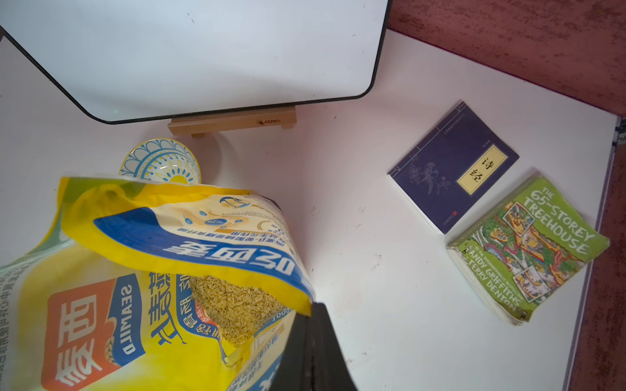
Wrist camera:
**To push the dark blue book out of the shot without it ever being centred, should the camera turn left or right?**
left

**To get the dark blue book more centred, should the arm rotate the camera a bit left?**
no

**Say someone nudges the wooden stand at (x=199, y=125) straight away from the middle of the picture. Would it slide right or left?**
left

